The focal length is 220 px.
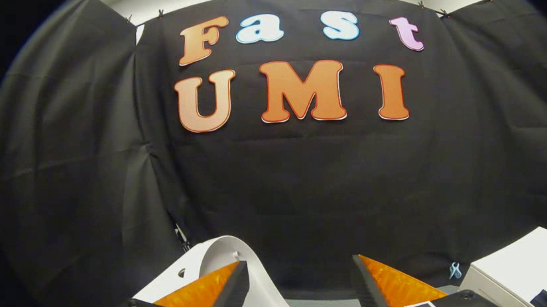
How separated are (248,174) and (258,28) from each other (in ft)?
2.780

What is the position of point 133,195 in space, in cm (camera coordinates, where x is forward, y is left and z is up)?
(82.4, 64.4, -19.4)

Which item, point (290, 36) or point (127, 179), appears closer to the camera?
point (127, 179)

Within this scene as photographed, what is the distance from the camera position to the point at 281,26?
92.9cm

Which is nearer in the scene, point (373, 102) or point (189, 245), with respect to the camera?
point (373, 102)

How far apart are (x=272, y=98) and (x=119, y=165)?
774 millimetres

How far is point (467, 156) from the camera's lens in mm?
787

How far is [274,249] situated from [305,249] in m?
0.151

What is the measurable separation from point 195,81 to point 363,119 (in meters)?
0.822

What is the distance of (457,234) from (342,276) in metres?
0.703

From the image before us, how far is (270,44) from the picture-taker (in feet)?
3.068

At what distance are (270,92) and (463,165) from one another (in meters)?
1.042

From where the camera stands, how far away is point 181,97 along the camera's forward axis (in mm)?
999

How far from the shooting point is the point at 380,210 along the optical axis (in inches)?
34.35

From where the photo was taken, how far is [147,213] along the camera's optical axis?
852mm

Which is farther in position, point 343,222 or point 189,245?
point 189,245

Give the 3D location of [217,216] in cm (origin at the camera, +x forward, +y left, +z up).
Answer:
(100.7, 28.5, -34.6)

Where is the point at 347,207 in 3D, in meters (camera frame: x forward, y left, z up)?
(0.897, -0.328, -0.273)

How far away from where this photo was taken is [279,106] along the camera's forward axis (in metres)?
0.928

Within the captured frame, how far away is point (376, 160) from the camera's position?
0.880 m

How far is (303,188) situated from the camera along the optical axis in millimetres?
924
